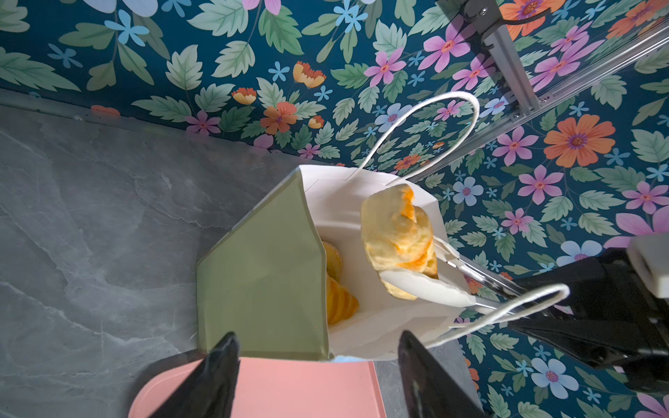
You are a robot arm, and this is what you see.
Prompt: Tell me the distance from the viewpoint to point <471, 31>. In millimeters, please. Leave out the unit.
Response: 390

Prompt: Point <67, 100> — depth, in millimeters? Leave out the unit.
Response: 322

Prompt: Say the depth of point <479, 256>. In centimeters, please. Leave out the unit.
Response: 73.4

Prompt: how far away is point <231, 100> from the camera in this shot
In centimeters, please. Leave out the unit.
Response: 39.4

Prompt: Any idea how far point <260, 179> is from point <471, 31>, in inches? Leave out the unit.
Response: 17.5

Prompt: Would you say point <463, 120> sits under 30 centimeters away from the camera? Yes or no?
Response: no

